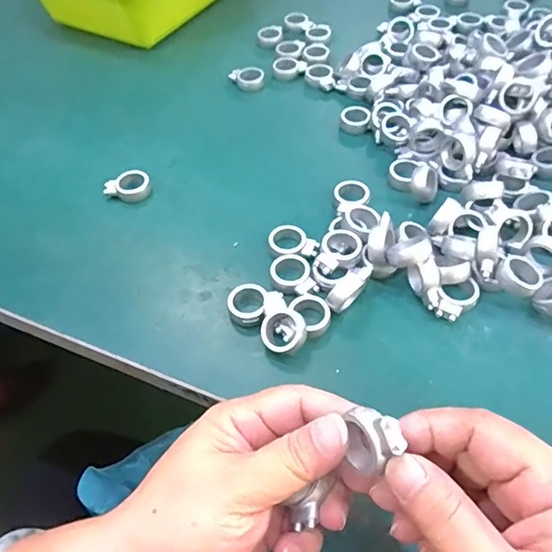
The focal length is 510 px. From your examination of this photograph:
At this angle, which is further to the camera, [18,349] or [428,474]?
[18,349]

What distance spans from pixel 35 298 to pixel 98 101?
23.7cm

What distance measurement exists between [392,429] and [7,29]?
1.969 ft

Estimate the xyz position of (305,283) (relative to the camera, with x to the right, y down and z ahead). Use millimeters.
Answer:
(19, 5, 324)

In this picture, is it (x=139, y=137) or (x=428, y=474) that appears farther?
(x=139, y=137)

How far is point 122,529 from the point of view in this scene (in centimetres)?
20.5

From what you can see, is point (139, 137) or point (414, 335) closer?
point (414, 335)

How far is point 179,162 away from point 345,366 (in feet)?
0.729

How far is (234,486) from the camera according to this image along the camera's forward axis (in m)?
0.202

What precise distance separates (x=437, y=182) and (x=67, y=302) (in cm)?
27.2

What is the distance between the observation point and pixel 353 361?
298 millimetres

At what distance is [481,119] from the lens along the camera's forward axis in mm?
389

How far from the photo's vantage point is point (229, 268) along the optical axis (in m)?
0.348

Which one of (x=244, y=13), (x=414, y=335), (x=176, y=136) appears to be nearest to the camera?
(x=414, y=335)

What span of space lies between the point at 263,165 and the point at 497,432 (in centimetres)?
28.7

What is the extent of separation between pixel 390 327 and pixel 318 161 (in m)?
0.165

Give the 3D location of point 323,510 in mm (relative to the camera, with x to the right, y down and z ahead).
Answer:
(21, 102, 224)

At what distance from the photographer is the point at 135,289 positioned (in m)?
0.333

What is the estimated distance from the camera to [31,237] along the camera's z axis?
1.203ft

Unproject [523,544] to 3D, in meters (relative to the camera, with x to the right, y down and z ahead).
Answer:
(0.084, 0.091, 0.174)

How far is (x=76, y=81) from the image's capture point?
0.517 metres

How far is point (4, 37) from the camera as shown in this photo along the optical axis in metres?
0.552

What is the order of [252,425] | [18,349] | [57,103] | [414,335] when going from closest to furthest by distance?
[252,425], [414,335], [57,103], [18,349]
